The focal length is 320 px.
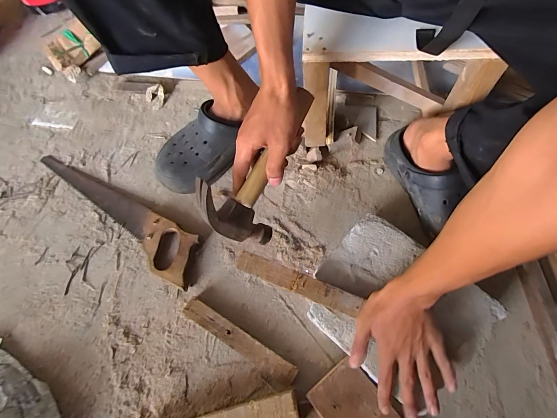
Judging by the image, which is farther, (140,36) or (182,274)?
(182,274)

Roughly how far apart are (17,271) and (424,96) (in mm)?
805

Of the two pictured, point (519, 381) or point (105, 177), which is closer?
point (519, 381)

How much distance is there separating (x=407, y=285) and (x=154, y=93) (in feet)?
2.193

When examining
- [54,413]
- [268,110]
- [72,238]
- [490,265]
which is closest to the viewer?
[490,265]

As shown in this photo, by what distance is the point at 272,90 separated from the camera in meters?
0.360

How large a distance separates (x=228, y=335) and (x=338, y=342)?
0.179m

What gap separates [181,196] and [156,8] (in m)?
0.327

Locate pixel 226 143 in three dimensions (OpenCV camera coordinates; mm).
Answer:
(-93, -122, 597)

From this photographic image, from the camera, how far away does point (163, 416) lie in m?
0.499

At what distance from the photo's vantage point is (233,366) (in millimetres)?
515

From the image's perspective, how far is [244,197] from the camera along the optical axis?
0.407 metres

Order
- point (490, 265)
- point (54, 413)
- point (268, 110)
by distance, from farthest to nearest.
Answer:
point (54, 413)
point (268, 110)
point (490, 265)

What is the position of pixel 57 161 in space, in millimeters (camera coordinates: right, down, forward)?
(-456, -100, 704)

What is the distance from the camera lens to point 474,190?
25.2 centimetres

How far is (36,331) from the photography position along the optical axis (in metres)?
0.576

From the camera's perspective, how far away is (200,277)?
57.6 cm

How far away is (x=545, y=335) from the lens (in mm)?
458

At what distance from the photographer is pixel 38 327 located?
0.578 meters

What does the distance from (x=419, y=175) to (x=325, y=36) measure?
26.2 cm

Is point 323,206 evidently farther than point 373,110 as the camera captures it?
No

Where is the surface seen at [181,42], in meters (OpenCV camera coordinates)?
(-0.134, -0.235, 0.460)

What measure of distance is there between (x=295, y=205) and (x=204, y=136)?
0.690 ft
